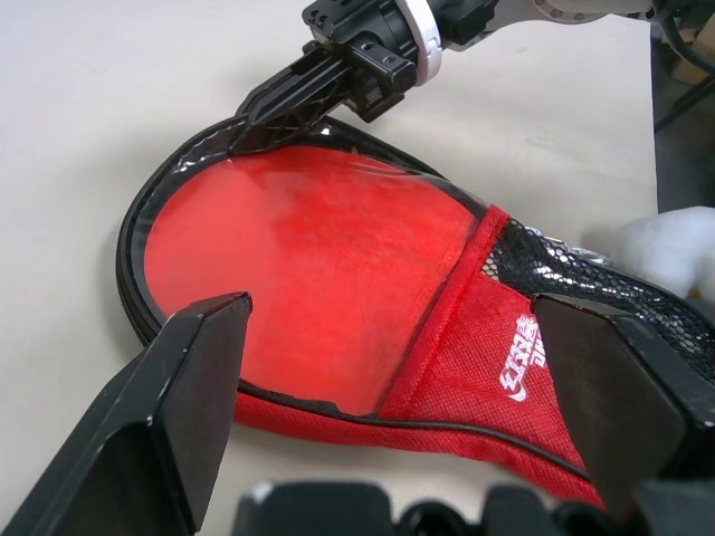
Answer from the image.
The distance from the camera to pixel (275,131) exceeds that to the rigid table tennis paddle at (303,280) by 3.8 centimetres.
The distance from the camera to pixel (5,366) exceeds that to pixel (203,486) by 8.9 centimetres.
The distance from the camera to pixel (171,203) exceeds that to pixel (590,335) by 12.4 centimetres.
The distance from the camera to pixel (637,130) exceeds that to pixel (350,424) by 20.3 centimetres.
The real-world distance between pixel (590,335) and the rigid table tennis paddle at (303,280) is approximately 13.4 centimetres.
